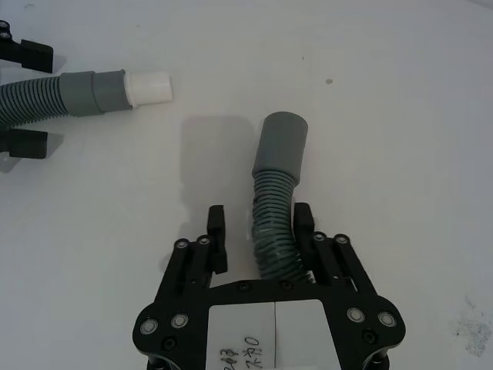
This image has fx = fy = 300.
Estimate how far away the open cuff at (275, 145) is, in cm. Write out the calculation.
Actual size ~ 2.2 cm
Endpoints: (259, 143), (303, 151)
Size in the image = sqrt((303 - 259)**2 + (151 - 143)**2) = 45 px
Depth = focal length * actual size / size in the image = 300 * 2.2 / 45 = 14.7 cm
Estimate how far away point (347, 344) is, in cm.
8.2
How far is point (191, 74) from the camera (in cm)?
19.4
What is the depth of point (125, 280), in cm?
14.8
